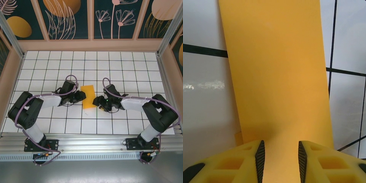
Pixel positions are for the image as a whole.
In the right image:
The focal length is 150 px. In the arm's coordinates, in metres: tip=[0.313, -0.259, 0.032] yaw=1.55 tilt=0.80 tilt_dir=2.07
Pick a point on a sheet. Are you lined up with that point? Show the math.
Sheet: at (276, 76)
Going straight down, the gripper lands at: (262, 137)
Gap right in the image ≈ 0.014 m
Gap up in the image ≈ 0.043 m
Image right, in the arm's axes = (cos(yaw), sin(yaw)) = (cos(1.55), sin(1.55)) = (0.021, 1.000)
Image up, in the arm's axes = (-sin(yaw), cos(yaw)) = (-1.000, 0.021)
Move = gap right × image right + gap up × image up = 0.014 × (0.021, 1.000) + 0.043 × (-1.000, 0.021) = (-0.043, 0.015) m
Goal = tip + move = (0.313, -0.259) + (-0.043, 0.015) = (0.270, -0.244) m
Distance to move = √((-0.043)² + 0.015²) = 0.046 m
Lined up (within 0.02 m)? 0.046 ≥ 0.02, so no
